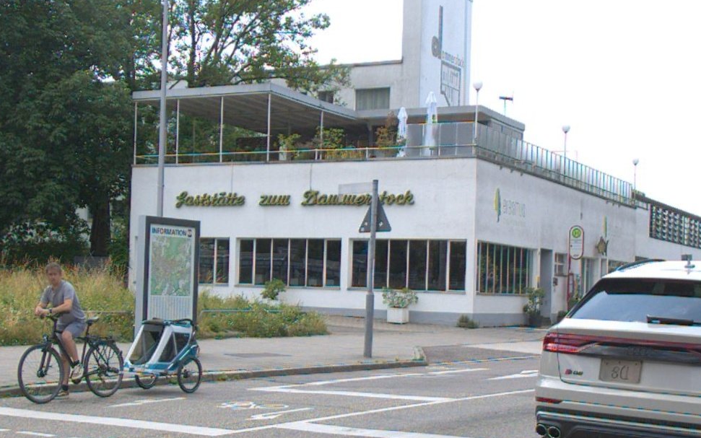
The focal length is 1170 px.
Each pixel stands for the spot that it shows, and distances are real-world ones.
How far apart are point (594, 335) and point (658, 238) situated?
7427 centimetres

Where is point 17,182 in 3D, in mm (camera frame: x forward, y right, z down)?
(40343, -11629, -1227)

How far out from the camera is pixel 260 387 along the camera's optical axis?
56.2 ft

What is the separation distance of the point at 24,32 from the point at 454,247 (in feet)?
55.8

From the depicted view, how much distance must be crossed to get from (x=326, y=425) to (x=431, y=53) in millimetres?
54543

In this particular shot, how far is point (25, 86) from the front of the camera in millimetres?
40732

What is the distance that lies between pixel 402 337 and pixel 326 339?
3.83 m

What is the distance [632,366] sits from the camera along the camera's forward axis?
27.3 ft

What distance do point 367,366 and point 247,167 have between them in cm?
1852

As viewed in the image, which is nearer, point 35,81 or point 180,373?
point 180,373

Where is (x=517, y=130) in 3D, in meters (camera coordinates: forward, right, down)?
(46.48, 6.57, -3.27)

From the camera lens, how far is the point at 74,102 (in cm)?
4034

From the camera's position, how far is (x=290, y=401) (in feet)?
47.9

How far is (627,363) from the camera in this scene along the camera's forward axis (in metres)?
8.32

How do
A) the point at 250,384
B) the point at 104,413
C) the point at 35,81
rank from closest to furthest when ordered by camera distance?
the point at 104,413 → the point at 250,384 → the point at 35,81

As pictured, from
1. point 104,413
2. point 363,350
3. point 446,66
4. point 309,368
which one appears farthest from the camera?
point 446,66

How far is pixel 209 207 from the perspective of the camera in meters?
39.9

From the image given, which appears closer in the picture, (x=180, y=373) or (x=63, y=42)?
(x=180, y=373)

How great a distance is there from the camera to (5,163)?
44.6 meters

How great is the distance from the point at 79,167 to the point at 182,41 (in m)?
16.5

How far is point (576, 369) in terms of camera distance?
8539 mm

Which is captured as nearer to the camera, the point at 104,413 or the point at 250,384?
the point at 104,413

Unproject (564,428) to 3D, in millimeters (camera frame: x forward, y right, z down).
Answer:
(8453, 1552, 1449)
